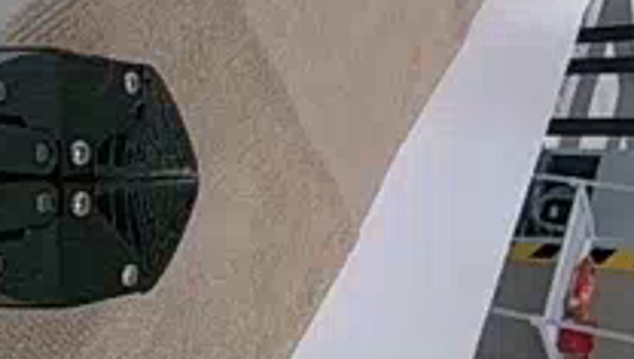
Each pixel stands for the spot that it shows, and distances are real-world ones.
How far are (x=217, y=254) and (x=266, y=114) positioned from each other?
0.185ft

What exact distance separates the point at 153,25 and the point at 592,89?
4299mm

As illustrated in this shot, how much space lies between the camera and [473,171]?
460 mm

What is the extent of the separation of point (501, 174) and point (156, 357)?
347mm

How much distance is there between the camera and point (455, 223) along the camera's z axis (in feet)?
1.434

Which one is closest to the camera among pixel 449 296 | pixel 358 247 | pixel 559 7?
pixel 358 247

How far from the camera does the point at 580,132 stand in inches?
80.97

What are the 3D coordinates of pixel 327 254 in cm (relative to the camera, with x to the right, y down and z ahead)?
(0.6, 3.3, 29.2)

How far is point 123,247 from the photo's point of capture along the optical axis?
0.587 feet

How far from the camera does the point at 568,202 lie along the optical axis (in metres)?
2.502

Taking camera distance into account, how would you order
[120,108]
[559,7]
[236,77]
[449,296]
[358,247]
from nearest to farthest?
[120,108] → [236,77] → [358,247] → [449,296] → [559,7]

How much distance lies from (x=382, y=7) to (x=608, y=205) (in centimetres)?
233.5

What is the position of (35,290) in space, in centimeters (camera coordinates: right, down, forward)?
(-6.1, 2.4, 15.6)

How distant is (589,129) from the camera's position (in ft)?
6.692

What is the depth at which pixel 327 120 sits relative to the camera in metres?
0.289

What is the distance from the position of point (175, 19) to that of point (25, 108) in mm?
74

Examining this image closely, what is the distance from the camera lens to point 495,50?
0.487 metres

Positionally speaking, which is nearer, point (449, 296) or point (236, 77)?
point (236, 77)

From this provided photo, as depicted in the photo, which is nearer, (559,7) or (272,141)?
(272,141)

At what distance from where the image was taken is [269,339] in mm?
263

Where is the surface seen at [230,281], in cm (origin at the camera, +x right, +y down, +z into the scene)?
(-3.0, 3.7, 24.5)

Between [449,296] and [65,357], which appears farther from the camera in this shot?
[449,296]
